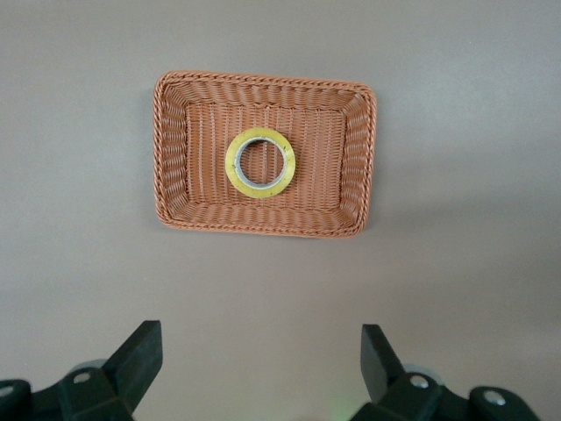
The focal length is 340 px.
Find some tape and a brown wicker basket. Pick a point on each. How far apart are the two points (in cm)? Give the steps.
Tape: at (256, 190), depth ≈ 55.3 cm
Brown wicker basket: at (326, 117), depth ≈ 58.1 cm
Offset across the image ≈ 17.3 cm
Depth offset = 58.1 − 55.3 = 2.8 cm
Straight-line distance = √(offset across the image² + depth offset²) = √(17.3² + 2.8²) = 17.5 cm
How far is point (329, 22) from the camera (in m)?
0.561
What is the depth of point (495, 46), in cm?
57.1
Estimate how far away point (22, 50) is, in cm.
56.2
